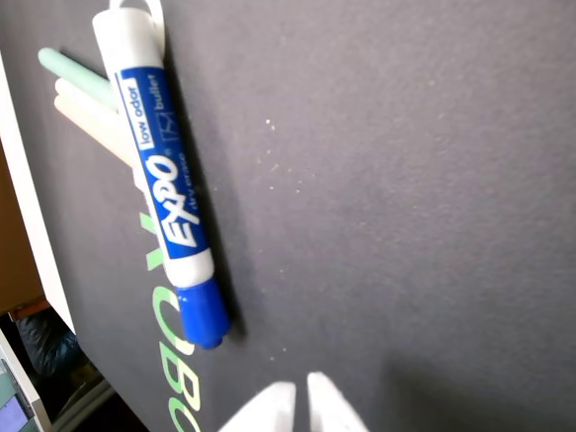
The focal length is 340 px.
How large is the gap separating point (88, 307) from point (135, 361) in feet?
0.24

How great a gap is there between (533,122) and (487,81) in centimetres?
1.0

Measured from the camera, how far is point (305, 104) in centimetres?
8.8

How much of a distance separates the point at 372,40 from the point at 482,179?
36 mm

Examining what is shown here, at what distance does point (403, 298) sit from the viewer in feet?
0.28

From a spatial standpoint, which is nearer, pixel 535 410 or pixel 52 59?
pixel 535 410

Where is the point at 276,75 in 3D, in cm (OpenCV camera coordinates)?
(-0.3, -3.7, 9.1)

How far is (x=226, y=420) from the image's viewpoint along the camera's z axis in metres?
0.17

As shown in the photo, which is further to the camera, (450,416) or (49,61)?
(49,61)

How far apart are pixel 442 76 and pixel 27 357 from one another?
1.77 metres

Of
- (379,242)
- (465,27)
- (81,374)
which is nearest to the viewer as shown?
(465,27)

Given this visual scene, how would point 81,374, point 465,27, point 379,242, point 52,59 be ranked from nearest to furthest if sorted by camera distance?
point 465,27, point 379,242, point 52,59, point 81,374

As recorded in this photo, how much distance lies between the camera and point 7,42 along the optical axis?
224 mm

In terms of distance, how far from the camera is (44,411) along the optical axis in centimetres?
122.4

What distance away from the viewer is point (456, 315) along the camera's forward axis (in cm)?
7.6

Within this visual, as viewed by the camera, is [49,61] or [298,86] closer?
[298,86]

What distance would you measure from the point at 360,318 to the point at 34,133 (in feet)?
0.84

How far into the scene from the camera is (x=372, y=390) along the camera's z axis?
0.10 meters

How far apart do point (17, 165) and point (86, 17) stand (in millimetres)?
214

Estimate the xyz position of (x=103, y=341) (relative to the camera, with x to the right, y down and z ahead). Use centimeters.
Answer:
(-15.0, 10.2, 27.6)

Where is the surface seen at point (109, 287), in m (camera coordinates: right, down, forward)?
(-0.119, 0.048, 0.228)

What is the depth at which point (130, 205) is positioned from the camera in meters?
0.17

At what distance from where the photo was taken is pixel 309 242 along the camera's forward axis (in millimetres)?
99
